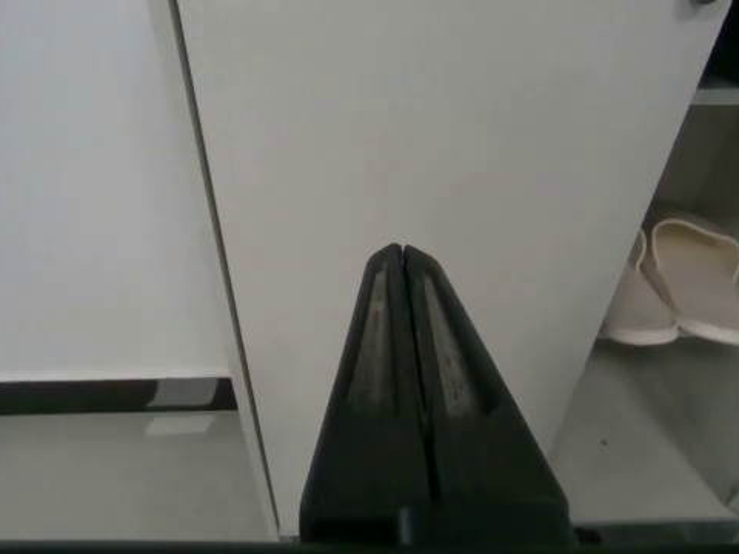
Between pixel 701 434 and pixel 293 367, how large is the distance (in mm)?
488

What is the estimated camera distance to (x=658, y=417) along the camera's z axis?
1.984ft

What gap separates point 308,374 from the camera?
0.384 metres

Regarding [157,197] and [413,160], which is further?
[157,197]

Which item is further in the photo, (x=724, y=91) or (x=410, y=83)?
(x=724, y=91)

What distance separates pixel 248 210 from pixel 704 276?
1.408ft

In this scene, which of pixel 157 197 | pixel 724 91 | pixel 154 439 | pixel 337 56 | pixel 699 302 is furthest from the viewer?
pixel 154 439

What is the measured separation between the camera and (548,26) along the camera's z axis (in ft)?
0.794

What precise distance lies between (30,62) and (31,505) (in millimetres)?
533

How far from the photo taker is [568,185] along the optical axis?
29.3cm

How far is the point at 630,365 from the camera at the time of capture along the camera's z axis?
26.15 inches

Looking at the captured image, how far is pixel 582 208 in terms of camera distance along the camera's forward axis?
0.992 ft

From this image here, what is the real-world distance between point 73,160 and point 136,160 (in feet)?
0.210

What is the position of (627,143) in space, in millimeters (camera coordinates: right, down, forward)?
(142, -74, 279)

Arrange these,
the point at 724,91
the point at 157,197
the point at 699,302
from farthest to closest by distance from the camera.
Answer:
the point at 157,197
the point at 699,302
the point at 724,91

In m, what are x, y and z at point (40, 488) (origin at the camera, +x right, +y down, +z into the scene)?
(-0.432, 0.278, 0.644)

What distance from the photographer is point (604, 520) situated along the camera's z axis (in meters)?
0.517

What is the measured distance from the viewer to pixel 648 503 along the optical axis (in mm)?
528

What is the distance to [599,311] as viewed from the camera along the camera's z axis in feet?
1.152

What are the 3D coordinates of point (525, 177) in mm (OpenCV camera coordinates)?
(89, -57, 289)

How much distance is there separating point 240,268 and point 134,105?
0.274m

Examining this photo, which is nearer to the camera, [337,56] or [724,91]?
[337,56]

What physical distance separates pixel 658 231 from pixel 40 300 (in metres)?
0.714
